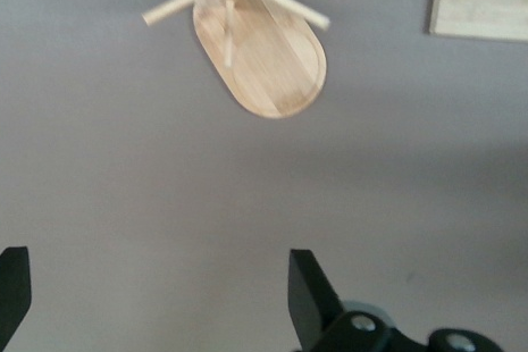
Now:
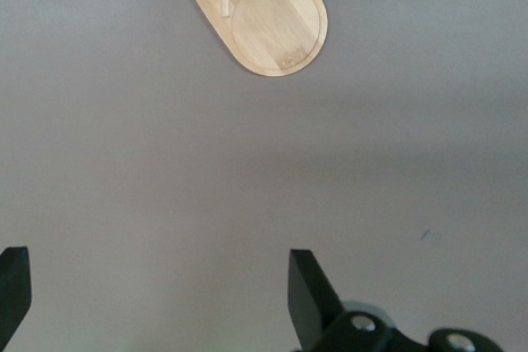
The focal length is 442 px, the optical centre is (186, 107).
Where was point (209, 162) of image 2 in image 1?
[204, 196]
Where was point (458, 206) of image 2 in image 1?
[444, 251]
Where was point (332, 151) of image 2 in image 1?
[324, 192]
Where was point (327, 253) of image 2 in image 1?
hidden
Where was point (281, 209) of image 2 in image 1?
[271, 245]
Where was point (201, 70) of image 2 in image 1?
[201, 107]
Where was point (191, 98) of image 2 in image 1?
[189, 133]
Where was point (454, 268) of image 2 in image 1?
[437, 311]
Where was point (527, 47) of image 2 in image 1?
[518, 102]
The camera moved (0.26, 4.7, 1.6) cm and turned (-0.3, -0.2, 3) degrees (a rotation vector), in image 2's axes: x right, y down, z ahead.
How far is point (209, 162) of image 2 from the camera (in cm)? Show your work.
Same point in image 1: (204, 196)
Lens distortion: small
With the camera's turn undone = (204, 196) rotated by (0.3, 0.2, -3) degrees = (210, 193)
Shift in y = 193 − 162 = 31 px
Pixels from centre = 193 − 107 = 86 px
Depth = (focal length × move down − pixels from centre × move ahead) / shift = (442 × 4.7 − 86 × 1.6) / 31 = (2077.4 − 137.6) / 31 = 1939.8 / 31 = 62.6 cm
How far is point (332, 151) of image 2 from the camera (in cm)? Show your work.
Same point in image 1: (324, 192)
Lens distortion: small
With the camera's turn undone = (324, 192) rotated by (0.3, 0.2, -3) degrees = (330, 182)
Shift in y = 182 − 151 = 31 px
Pixels from centre = 182 − 107 = 75 px
Depth = (focal length × move down − pixels from centre × move ahead) / shift = (442 × 4.7 − 75 × 1.6) / 31 = (2077.4 − 120) / 31 = 1957.4 / 31 = 63.1 cm
